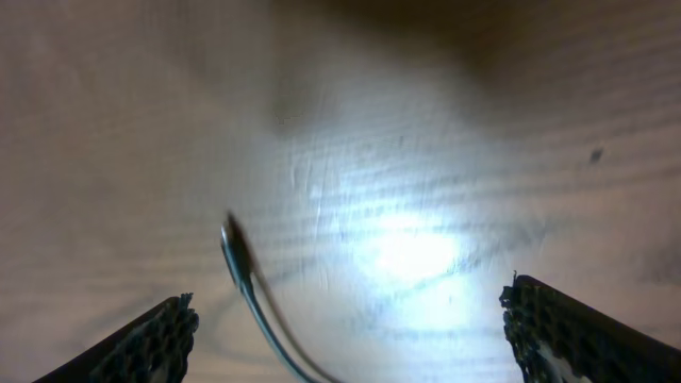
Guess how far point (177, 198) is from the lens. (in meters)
around 0.161 meters

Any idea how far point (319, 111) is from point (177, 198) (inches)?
around 3.2 inches

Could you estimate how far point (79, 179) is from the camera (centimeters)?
around 16.4 centimeters

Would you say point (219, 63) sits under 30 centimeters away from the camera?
yes

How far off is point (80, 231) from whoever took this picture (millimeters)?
around 179 millimeters

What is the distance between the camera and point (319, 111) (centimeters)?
around 13.4 centimeters

